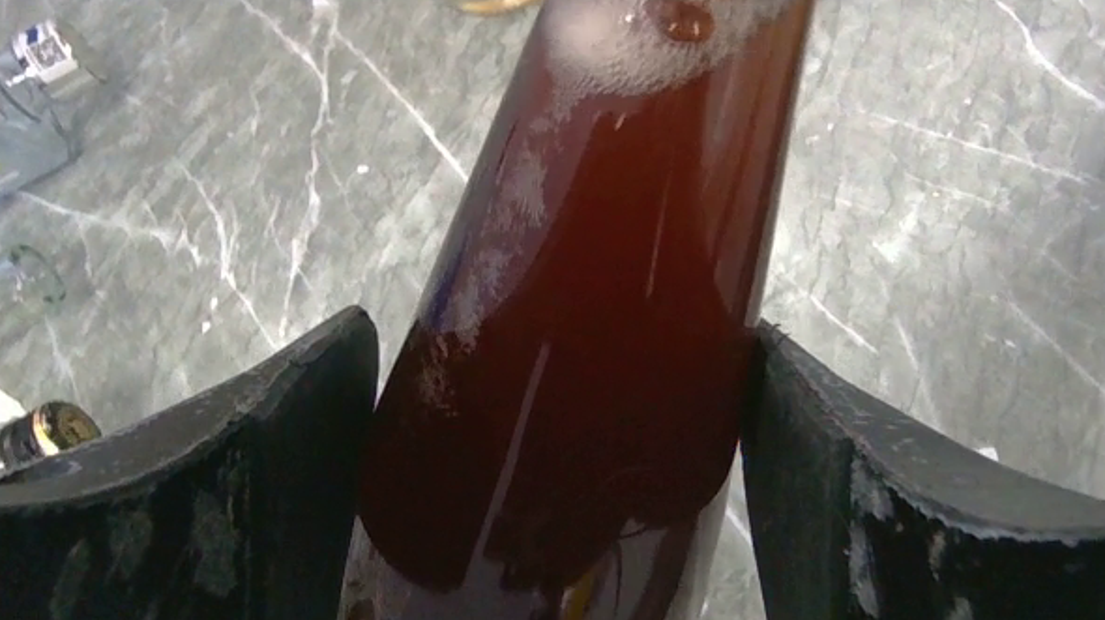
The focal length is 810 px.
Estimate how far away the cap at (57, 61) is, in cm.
33.2
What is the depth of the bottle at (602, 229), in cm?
12.1
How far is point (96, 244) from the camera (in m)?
0.368
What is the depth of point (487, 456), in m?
0.116
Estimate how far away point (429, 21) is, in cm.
39.5
